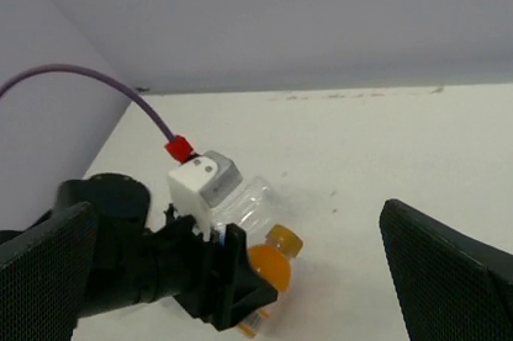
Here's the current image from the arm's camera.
Are the gripper fingertips closer than 30 cm to the orange bottle seen at [271, 267]?
Nope
